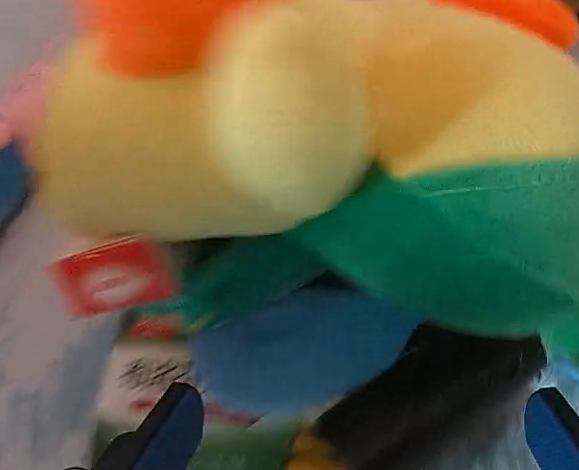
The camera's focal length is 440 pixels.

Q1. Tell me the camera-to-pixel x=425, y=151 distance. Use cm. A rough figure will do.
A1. 8 centimetres

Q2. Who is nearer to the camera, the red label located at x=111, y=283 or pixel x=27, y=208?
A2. the red label located at x=111, y=283

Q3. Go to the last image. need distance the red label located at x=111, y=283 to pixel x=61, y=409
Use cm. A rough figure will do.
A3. 11 centimetres

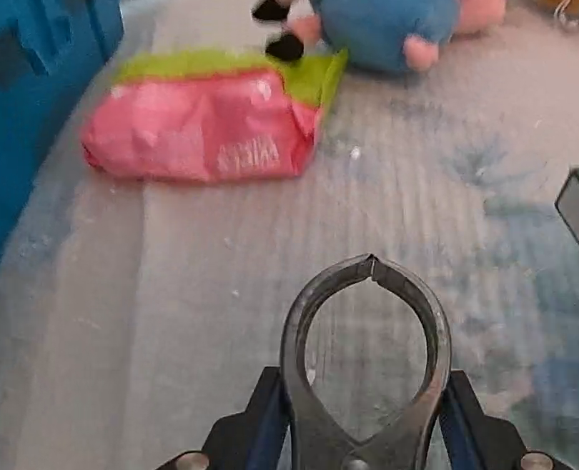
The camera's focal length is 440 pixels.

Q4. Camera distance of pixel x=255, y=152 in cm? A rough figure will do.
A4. 22 centimetres

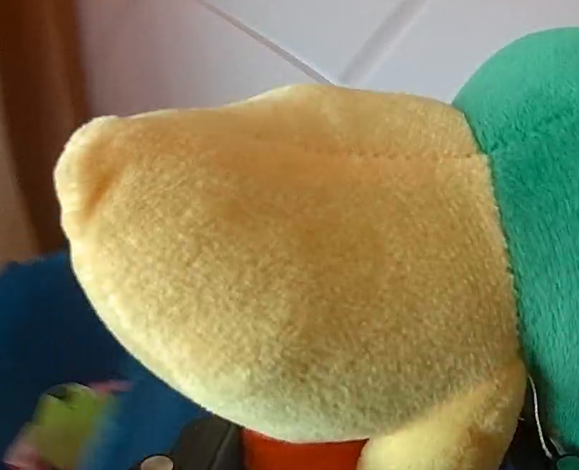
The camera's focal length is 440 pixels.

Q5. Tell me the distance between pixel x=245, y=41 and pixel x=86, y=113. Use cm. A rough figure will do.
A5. 29 centimetres

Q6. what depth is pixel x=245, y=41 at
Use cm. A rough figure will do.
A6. 66 centimetres

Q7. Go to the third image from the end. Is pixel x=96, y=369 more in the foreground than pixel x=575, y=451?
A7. no

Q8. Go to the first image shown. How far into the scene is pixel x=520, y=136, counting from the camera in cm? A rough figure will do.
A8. 7 centimetres

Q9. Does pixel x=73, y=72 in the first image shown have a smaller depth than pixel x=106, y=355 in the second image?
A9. yes

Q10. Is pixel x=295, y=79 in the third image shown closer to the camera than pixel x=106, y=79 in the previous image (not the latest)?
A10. no

